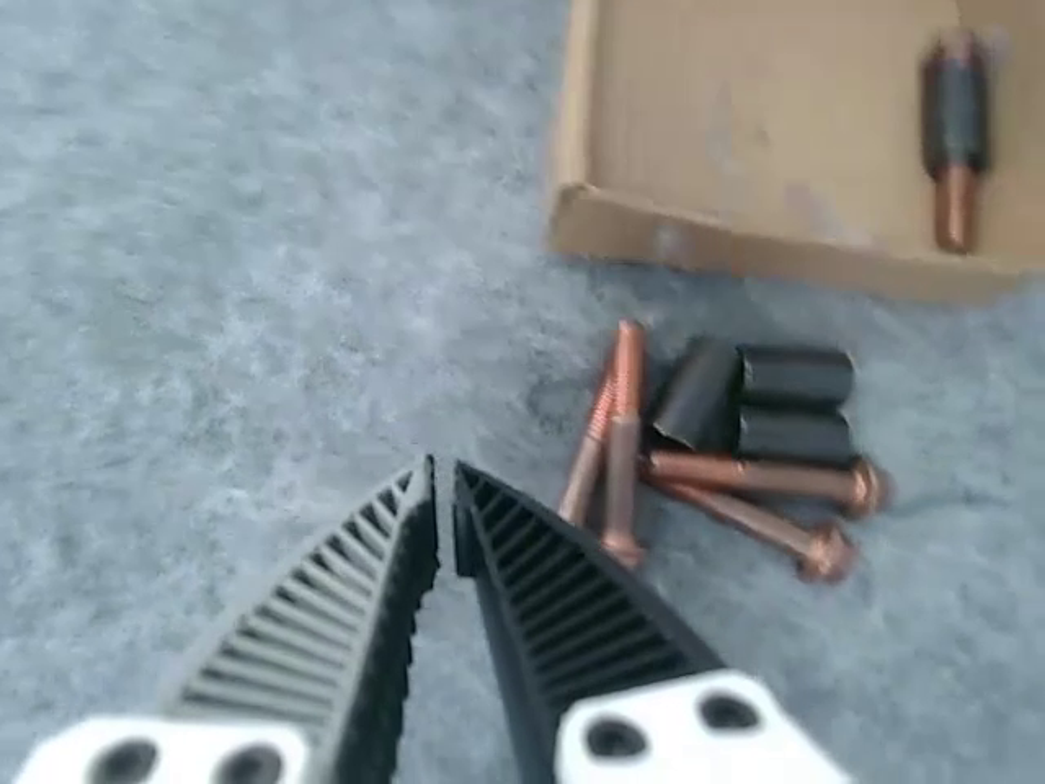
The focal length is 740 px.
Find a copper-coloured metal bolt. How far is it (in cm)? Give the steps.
Location: (858, 489)
Edge pixels: (654, 481), (888, 489)
Apparent size = √((888 - 654)² + (489 - 481)²) = 234 px
Actual size ≈ 6.5 cm
Depth = focal length · actual size / apparent size = 740 · 6.5 / 234 = 20.6 cm
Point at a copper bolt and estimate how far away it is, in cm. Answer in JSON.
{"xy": [629, 351], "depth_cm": 20.3}
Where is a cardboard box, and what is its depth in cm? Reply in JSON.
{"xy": [738, 134], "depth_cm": 23.3}
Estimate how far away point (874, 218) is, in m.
0.23
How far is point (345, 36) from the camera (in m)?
0.22
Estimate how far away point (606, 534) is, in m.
0.20
